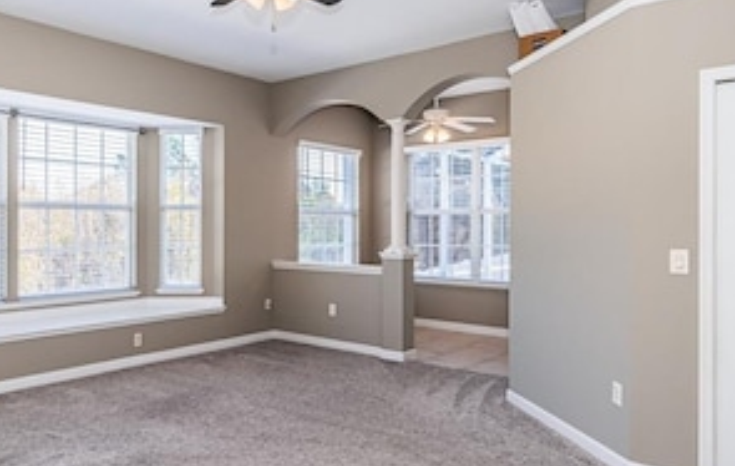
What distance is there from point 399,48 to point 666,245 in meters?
3.21

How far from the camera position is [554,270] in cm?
450

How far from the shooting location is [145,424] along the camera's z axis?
3.92m

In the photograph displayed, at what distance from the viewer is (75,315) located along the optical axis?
17.3 ft

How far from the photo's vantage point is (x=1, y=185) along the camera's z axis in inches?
193

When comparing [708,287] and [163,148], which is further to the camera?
[163,148]

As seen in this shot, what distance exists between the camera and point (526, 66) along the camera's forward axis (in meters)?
4.74

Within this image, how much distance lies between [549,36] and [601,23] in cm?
96

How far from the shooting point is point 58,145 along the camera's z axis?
5.40m

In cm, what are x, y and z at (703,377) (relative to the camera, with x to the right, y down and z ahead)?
(159, 71, 349)

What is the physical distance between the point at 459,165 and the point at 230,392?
4.98 meters

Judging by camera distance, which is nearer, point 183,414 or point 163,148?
point 183,414

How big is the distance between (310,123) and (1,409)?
5.15 meters

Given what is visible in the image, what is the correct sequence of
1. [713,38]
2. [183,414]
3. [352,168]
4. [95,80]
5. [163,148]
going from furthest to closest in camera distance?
[352,168]
[163,148]
[95,80]
[183,414]
[713,38]

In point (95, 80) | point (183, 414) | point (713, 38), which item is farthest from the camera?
point (95, 80)

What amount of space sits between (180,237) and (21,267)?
1719 mm

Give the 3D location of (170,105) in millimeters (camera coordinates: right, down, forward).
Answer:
(-1915, -1215, 5774)

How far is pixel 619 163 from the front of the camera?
3817mm

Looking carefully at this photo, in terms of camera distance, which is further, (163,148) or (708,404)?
(163,148)

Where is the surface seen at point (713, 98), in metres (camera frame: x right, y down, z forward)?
(1.60, -0.65, 3.45)

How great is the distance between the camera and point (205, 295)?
647cm

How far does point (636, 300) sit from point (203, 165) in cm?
430

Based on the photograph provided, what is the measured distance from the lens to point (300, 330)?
6.92 m
